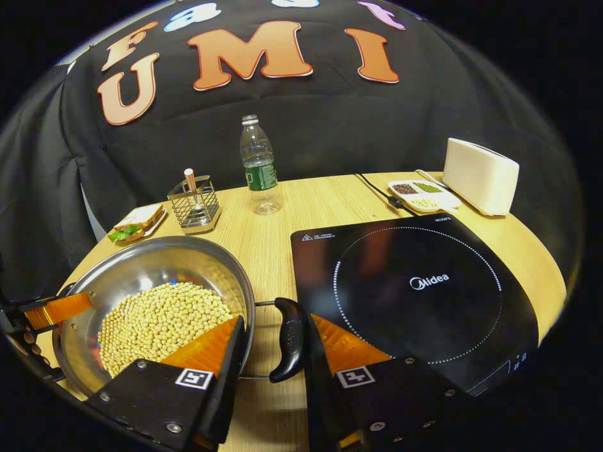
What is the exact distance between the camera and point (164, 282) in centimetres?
22.1

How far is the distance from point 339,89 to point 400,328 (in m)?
0.652

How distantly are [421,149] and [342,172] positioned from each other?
1.115 ft

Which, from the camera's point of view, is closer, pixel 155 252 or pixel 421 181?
pixel 155 252

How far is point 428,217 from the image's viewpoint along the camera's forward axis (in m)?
0.265

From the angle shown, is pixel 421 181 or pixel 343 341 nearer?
pixel 343 341

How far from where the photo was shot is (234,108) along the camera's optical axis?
1.555ft

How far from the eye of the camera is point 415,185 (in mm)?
455

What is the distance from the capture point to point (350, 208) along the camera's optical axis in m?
0.404

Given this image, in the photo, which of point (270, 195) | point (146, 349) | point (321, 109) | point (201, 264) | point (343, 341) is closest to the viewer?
point (343, 341)

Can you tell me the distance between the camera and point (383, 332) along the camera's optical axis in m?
0.129

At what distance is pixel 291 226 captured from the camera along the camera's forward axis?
0.365 metres

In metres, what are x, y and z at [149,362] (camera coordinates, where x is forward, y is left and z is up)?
(0.053, 0.067, -0.072)

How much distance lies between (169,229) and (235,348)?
409 mm

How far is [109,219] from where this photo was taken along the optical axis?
23.11 inches

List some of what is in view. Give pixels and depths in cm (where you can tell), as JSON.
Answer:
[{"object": "water bottle", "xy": [259, 169]}, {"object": "white toaster", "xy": [481, 176]}, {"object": "pot", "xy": [149, 265], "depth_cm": 21.9}, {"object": "divided dish", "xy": [423, 195], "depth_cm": 40.0}, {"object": "black induction cooktop", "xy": [418, 284], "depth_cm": 16.3}]

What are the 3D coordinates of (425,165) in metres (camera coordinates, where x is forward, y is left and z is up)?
(0.659, -0.493, 0.267)

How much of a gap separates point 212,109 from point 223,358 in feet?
2.098
